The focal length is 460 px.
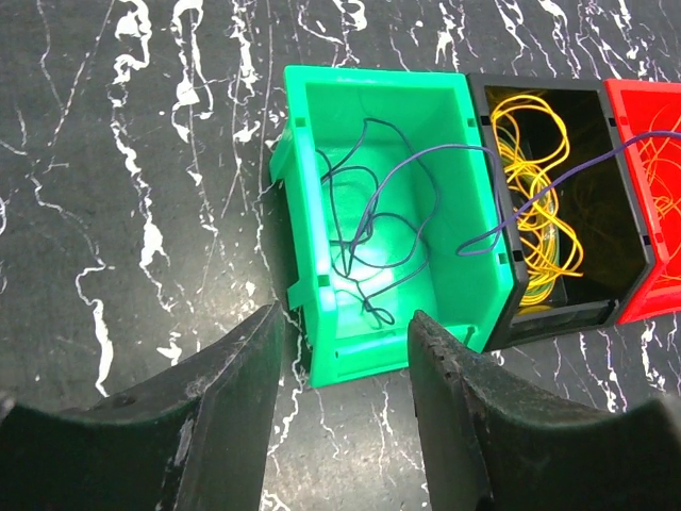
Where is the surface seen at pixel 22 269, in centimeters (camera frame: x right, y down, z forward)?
(-18.5, 0.8, 27.0)

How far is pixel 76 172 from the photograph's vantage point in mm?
290

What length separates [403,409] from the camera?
31.6 cm

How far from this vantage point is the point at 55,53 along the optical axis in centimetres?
30.3

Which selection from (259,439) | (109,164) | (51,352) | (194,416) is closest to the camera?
(194,416)

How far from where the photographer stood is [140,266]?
11.37 inches

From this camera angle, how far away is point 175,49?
1.075ft

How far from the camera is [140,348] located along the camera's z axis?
0.278m

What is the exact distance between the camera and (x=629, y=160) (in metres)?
0.323

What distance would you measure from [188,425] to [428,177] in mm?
294

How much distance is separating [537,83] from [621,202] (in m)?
0.105

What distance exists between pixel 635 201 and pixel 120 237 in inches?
13.74

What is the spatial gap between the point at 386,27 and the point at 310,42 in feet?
0.235

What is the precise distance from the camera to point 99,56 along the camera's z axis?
0.311m

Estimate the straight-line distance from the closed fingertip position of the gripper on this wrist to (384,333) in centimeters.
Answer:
14.1

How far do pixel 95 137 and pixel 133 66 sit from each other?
59mm

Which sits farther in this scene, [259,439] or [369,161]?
[369,161]

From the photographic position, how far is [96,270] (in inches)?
11.05

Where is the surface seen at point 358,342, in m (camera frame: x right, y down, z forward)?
(0.011, 0.052, 0.273)

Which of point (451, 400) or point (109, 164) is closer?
point (451, 400)

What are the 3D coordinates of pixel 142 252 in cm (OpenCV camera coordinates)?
(-12.4, -0.2, 29.1)

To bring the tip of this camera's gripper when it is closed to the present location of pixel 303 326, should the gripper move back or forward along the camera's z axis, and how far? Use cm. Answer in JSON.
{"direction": "forward", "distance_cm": 15.9}

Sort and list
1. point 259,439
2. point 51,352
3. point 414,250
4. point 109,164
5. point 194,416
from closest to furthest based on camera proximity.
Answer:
point 194,416, point 259,439, point 51,352, point 109,164, point 414,250

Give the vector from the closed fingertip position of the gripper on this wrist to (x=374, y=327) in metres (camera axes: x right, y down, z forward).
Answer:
(0.023, 0.031, 0.170)

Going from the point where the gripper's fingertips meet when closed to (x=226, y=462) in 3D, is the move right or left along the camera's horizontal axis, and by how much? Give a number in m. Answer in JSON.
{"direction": "left", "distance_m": 0.022}

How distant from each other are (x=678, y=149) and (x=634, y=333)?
0.536ft
